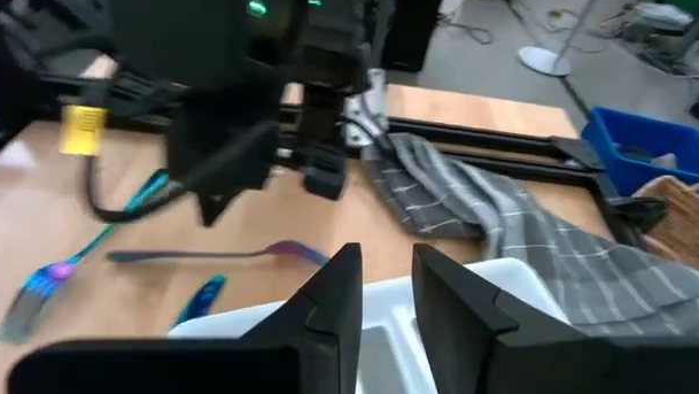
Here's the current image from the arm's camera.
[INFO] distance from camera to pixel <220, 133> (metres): 0.19
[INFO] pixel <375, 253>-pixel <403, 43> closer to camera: pixel <375, 253>
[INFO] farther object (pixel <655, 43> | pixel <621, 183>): pixel <655, 43>
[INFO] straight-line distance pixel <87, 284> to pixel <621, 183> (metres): 1.90
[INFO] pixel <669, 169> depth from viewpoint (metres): 1.50
